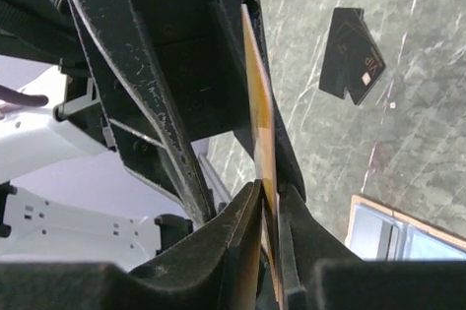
Q: The black card located at (x=354, y=64) would fall on which page of a book spread, left or right, if the image is printed mirrored?
A: Left
Q: Suppose the black card located at (x=354, y=64) gets bumped rightward in the photo. Does that move it toward the centre?
A: No
